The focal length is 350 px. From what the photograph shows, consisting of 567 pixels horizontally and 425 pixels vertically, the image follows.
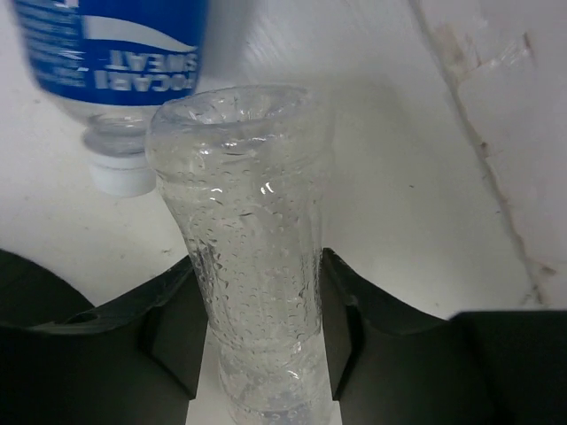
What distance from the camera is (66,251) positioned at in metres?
0.24

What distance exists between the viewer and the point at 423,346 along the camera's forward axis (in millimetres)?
46

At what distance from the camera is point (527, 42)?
13.0 centimetres

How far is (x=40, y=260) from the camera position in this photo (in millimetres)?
246

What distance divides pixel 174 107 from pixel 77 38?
1.36 inches

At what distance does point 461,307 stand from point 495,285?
2.4cm

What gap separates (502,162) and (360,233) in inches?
2.93

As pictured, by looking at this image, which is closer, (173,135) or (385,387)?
(385,387)

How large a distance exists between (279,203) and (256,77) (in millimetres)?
65

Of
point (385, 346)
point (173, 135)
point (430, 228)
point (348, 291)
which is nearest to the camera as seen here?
point (385, 346)

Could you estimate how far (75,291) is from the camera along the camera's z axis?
255 mm

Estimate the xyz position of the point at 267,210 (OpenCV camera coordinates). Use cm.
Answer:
(-0.6, -0.3, 12.5)

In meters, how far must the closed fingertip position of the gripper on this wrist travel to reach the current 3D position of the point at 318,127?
0.06

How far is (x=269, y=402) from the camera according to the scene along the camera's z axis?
0.16 m

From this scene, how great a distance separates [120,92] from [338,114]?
9.0 cm

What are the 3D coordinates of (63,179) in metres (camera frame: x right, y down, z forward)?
(-0.132, -0.023, 0.204)

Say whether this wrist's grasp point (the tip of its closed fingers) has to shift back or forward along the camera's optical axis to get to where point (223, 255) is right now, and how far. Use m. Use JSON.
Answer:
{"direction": "back", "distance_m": 0.023}

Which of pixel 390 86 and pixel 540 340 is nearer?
pixel 540 340

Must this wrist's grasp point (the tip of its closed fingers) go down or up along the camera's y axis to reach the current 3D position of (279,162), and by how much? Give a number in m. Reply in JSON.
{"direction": "up", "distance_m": 0.035}

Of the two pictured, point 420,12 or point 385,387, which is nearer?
point 385,387

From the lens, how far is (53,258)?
0.24 meters

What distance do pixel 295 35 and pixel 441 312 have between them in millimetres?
173

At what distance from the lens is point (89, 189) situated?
20.5cm

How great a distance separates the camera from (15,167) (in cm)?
20.6

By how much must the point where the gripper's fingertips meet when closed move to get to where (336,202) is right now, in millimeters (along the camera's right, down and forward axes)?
(32, -24, 31)

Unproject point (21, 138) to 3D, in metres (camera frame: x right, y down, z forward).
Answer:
(-0.149, -0.045, 0.194)

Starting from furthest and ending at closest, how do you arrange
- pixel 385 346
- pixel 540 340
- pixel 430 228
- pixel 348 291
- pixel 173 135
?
pixel 430 228 > pixel 173 135 > pixel 348 291 > pixel 385 346 > pixel 540 340
